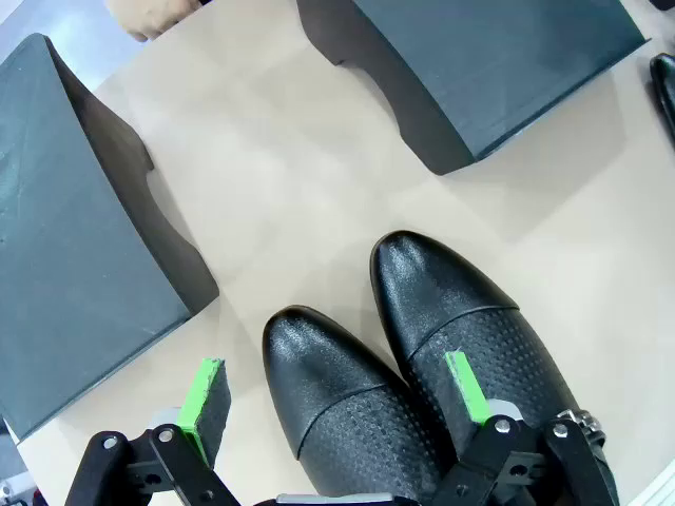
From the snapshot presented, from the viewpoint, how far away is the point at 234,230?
26.8cm

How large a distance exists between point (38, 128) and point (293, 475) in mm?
297

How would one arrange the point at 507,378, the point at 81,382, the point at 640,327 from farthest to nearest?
1. the point at 640,327
2. the point at 81,382
3. the point at 507,378

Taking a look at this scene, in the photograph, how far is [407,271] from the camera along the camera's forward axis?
0.213 meters

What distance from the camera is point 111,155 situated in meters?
0.211

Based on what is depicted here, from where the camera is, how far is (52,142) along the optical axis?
0.618 feet

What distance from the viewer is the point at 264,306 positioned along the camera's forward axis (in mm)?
258

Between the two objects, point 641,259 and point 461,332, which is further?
point 641,259

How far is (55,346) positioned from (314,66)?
283 mm

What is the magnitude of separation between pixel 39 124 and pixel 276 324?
0.682ft

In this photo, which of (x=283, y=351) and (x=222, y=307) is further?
(x=222, y=307)

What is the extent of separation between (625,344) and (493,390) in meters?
0.152

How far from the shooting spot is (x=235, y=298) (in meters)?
0.261

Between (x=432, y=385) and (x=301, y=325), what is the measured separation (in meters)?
0.082

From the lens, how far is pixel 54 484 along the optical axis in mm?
254

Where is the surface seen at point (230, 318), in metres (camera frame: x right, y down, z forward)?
(-0.075, 0.042, 0.259)

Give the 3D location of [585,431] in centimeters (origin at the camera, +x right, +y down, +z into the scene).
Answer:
(12.9, 9.0, 15.5)

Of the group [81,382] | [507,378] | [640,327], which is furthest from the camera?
[640,327]

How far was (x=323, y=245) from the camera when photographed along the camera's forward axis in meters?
0.260

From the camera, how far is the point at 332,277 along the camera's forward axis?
0.256 metres

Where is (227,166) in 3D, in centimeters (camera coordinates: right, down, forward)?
(-8.3, -7.0, 27.5)

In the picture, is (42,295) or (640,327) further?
(640,327)

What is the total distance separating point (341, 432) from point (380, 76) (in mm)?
221
